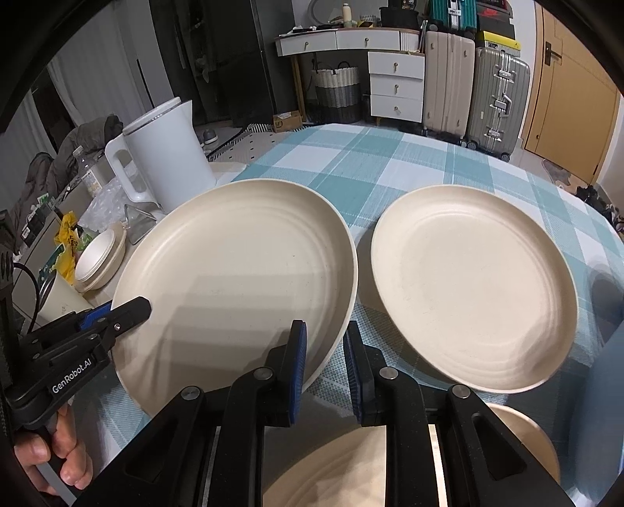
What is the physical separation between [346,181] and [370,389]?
261 mm

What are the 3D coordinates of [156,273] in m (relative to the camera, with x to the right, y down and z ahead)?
(-0.132, 0.004, 0.155)

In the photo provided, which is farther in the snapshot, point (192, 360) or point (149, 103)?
point (149, 103)

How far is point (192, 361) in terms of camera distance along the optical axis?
0.116 metres

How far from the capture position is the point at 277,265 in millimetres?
154

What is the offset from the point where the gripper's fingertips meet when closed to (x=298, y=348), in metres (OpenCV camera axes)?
(-0.010, -0.007, -0.044)

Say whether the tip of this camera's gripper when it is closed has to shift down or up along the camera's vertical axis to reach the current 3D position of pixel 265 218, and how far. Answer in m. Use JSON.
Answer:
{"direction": "up", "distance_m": 0.075}

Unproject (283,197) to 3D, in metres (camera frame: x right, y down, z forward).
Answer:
(-0.032, -0.056, 0.181)

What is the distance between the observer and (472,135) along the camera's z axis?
1251mm

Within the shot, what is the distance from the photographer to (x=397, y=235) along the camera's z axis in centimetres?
19.9

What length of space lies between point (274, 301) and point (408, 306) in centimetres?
9.4

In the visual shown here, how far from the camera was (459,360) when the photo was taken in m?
0.136

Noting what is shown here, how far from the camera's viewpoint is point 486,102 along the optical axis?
1.007 metres

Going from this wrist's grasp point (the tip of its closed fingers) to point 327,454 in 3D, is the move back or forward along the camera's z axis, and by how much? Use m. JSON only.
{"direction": "back", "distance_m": 0.029}

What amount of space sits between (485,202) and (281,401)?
0.854ft

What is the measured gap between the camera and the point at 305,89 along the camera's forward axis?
1.656 metres

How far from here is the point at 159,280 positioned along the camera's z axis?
15.1cm

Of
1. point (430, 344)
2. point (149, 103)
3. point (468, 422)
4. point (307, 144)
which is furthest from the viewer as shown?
point (149, 103)

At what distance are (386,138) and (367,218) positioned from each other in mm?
221

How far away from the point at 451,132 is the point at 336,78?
92.4 centimetres

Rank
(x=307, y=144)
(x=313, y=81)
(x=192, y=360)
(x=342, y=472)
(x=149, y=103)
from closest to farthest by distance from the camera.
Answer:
1. (x=342, y=472)
2. (x=192, y=360)
3. (x=307, y=144)
4. (x=313, y=81)
5. (x=149, y=103)

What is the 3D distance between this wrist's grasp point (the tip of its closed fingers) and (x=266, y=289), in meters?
0.046

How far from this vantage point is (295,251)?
0.524 ft

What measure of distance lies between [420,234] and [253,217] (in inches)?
5.74

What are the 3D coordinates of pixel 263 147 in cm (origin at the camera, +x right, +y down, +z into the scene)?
(-44.0, -87.8, 154.2)

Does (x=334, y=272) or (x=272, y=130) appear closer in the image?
(x=334, y=272)

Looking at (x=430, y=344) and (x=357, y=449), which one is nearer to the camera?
(x=357, y=449)
